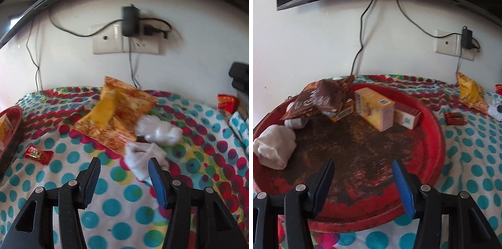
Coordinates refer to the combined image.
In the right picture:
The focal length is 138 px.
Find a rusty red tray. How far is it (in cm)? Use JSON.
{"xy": [432, 126], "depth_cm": 20.8}
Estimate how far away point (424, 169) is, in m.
0.18
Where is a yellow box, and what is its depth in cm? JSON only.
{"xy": [373, 107], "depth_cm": 23.4}
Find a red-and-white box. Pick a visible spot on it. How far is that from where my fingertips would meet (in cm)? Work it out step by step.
Where the fingertips would meet: pixel (362, 159), depth: about 13.1 cm
Red-and-white box: pixel (406, 115), depth: about 24.0 cm
Ahead = object depth - fingertip depth = 24.0 - 13.1 = 10.9 cm
Right of the fingertips: about 7.9 cm
Down from the fingertips: about -5.0 cm
Total distance = sqrt(ahead^2 + right^2 + down^2) = sqrt(10.9^2 + 7.9^2 + (-5.0)^2) = 14.4 cm
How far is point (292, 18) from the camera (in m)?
0.35
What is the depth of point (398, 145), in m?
0.22
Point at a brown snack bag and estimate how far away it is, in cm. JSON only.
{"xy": [320, 98], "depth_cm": 19.4}
